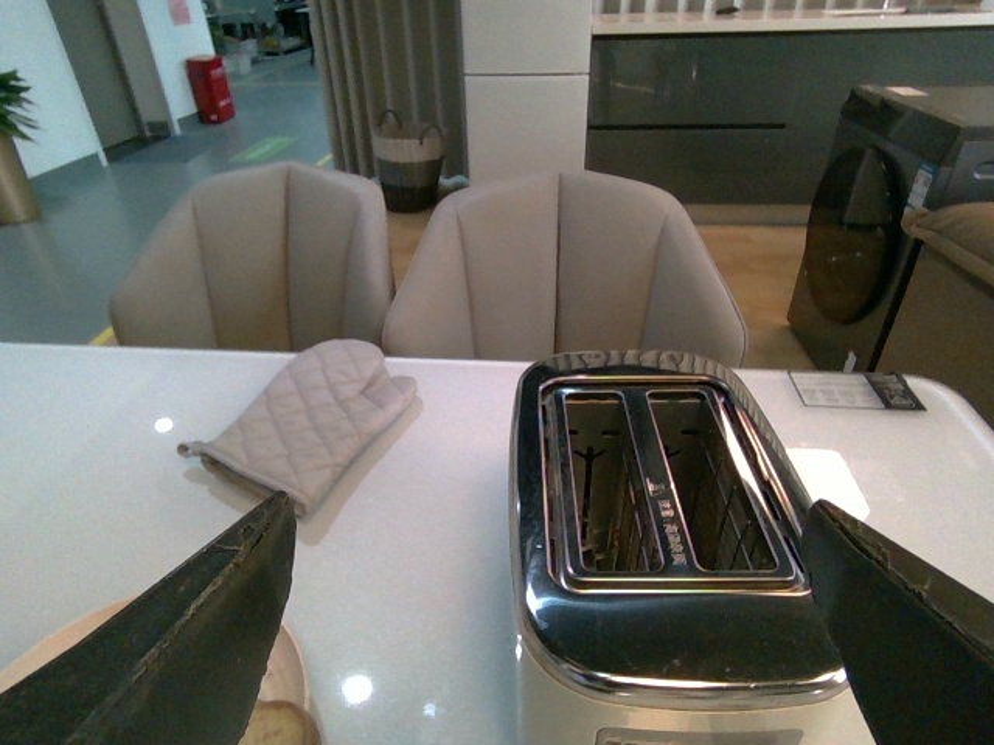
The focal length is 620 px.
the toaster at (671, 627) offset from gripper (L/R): 6.5 centimeters to the right
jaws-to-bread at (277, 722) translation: 13.9 centimeters to the left, then 28.9 centimeters down, then 13.7 centimeters forward
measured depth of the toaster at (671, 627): 25.7 centimeters
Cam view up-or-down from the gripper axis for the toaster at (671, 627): down
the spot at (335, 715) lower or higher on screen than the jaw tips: lower
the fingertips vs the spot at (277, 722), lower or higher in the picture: higher
